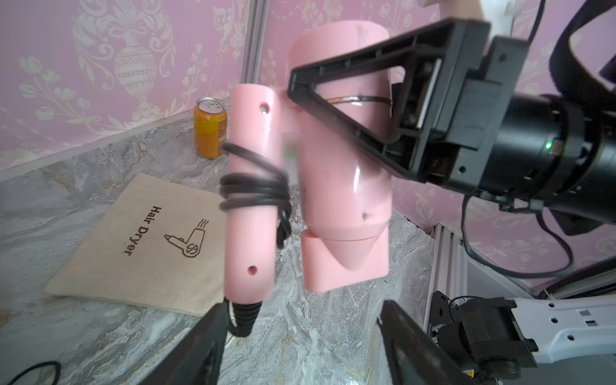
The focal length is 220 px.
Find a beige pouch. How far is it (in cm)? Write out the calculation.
Pixel: (132, 239)
Edges: (131, 304), (150, 176)
Span in the image = √((150 - 131)² + (304 - 176)²) = 129 px
True span ≈ 21.9 cm
Depth = focal length × true span / span in the image = 220 × 21.9 / 129 = 37.3 cm
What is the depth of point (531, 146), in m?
0.11
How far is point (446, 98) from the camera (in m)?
0.10
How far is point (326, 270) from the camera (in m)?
0.15
